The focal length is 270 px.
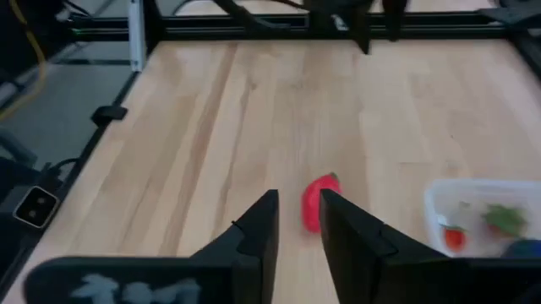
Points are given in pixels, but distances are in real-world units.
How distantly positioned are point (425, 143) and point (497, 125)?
0.121 meters

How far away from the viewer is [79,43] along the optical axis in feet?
2.211

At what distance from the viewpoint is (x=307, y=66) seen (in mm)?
523

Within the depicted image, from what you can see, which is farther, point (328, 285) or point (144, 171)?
point (144, 171)

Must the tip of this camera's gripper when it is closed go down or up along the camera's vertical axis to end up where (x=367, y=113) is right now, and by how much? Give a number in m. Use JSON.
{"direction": "up", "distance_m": 0.083}

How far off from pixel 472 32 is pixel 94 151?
2.380 ft

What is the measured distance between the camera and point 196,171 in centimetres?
39.4

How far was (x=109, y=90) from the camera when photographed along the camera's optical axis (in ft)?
1.847

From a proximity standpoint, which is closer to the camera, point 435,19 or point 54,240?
point 54,240

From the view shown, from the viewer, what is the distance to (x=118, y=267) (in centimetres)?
3.5

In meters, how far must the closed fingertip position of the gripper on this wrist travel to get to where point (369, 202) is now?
0.270

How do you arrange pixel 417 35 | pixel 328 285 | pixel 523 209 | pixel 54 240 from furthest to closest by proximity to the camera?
pixel 417 35
pixel 54 240
pixel 523 209
pixel 328 285

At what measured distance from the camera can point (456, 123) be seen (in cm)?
41.7

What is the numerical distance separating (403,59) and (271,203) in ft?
1.753

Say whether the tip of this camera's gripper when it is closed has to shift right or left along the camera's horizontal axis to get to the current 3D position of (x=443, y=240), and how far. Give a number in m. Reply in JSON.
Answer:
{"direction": "right", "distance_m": 0.183}

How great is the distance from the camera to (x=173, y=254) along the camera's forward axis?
0.325m

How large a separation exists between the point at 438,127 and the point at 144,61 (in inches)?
22.07

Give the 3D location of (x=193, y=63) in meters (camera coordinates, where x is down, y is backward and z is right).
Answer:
(-0.182, -0.553, -0.159)

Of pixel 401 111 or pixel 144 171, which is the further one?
pixel 401 111

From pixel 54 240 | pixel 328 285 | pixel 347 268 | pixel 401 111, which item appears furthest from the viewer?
pixel 401 111

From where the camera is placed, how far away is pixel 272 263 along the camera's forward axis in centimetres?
7.8

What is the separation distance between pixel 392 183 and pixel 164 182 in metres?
0.314

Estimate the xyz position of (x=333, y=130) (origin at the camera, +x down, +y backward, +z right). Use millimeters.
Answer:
(-36, -424, 96)

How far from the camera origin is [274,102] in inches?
18.49

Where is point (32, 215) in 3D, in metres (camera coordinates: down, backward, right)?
(0.077, -0.335, -0.296)

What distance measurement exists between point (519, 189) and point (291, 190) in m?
0.255

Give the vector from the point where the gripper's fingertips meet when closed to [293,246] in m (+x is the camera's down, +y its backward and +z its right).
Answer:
(0.091, -0.213, 0.015)
